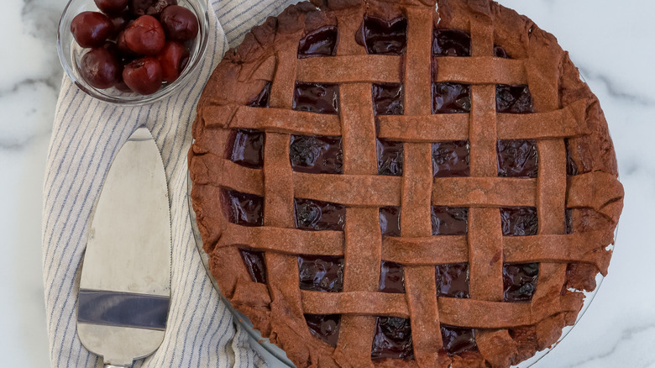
Operator: From the camera, how far is the dark red cherry at (91, 28)?
A) 33 cm
B) 59 cm
Robot: B
Operator: Report the depth value at the pie server at (128, 258).
A) 60 cm
B) 30 cm
Robot: A
Operator: The dark red cherry at (91, 28) width?
A) 3 cm
B) 1 cm
Robot: A
Operator: Would the pie server at (128, 258) go between two walls 10 cm apart?
A) Yes
B) No
Robot: A
Operator: Tell me how far it is between the dark red cherry at (91, 28) and the pie server at (128, 258).
A) 15 cm
B) 64 cm
C) 39 cm
D) 24 cm
Robot: A
